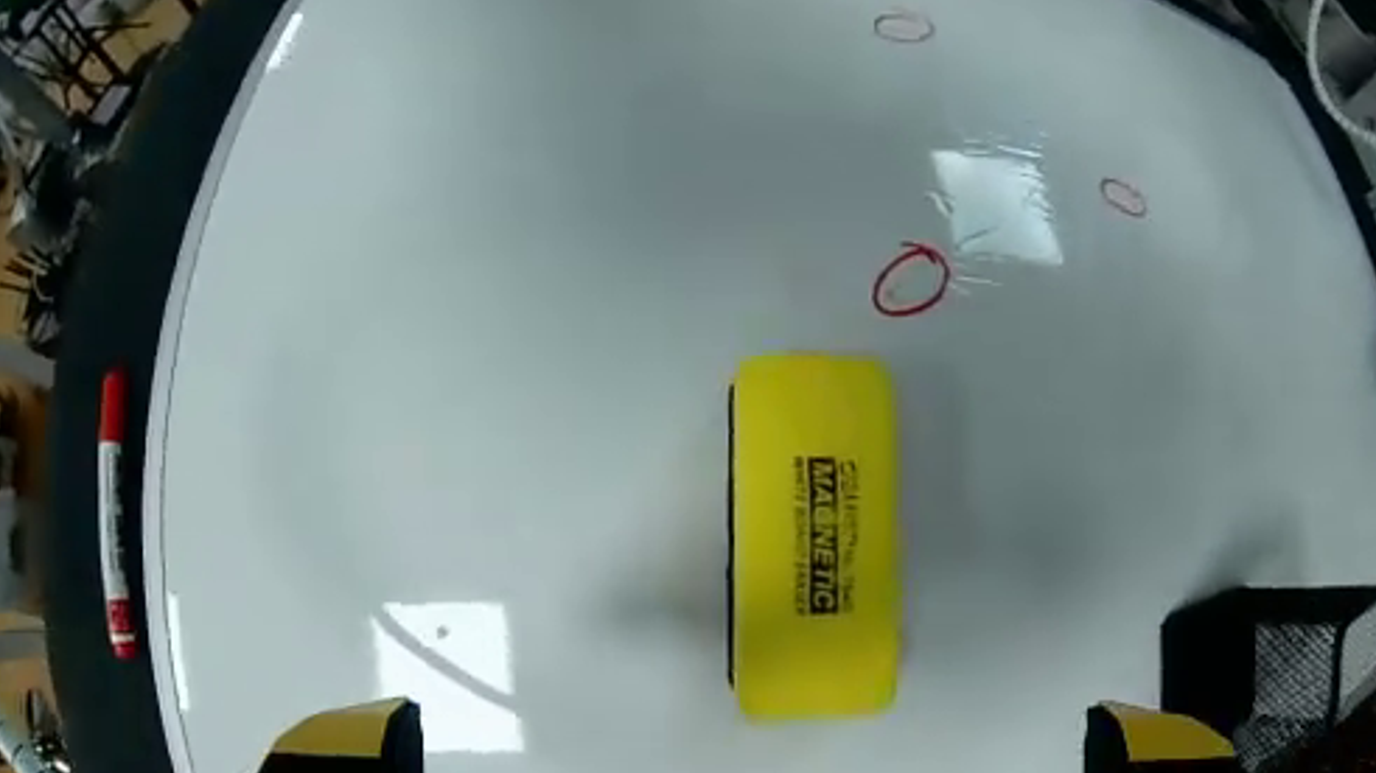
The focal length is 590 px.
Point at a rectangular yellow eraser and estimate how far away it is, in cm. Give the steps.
Pixel: (811, 418)
Endpoints: (814, 354), (814, 715)
Size in pixels = 715 - 354 = 361 px
Physical size ~ 10.8 cm
Distance = focal length * physical size / size in pixels = 590 * 10.8 / 361 = 17.7 cm
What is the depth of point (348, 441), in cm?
17.9
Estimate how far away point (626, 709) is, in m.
0.178
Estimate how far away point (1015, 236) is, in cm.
22.6
